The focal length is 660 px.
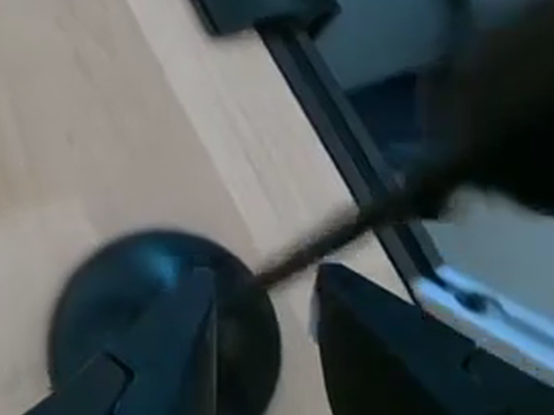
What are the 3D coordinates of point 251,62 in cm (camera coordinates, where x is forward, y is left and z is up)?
(26.2, 1.1, 5.8)

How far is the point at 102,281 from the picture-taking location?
7.84 inches

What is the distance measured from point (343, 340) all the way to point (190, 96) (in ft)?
0.548

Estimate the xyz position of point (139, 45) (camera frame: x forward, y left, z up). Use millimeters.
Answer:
(242, 52, 61)

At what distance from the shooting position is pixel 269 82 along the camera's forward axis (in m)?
0.261

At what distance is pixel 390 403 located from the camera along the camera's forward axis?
0.256 feet

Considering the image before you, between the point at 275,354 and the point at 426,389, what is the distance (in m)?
0.152

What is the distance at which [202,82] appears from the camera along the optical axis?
0.249m

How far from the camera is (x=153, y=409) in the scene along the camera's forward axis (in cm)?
6.2

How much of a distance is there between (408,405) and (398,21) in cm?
56.1

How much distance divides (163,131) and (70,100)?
0.035 metres

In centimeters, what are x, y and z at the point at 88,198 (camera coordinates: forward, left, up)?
(21.3, 6.3, 0.3)

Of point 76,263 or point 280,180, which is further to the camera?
point 280,180

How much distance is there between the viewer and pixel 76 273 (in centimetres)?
19.8

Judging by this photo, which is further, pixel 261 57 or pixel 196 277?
pixel 261 57

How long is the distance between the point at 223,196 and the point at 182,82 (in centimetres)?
4.7

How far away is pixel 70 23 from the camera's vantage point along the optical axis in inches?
9.20

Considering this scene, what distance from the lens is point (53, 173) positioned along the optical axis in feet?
0.690

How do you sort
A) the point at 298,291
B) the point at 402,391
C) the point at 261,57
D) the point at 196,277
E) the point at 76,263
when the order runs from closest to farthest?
the point at 402,391, the point at 196,277, the point at 76,263, the point at 298,291, the point at 261,57

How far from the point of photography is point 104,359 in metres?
0.072

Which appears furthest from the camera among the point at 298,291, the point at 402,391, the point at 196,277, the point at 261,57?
the point at 261,57

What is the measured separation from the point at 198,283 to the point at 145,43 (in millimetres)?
169

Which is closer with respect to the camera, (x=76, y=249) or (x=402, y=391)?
(x=402, y=391)
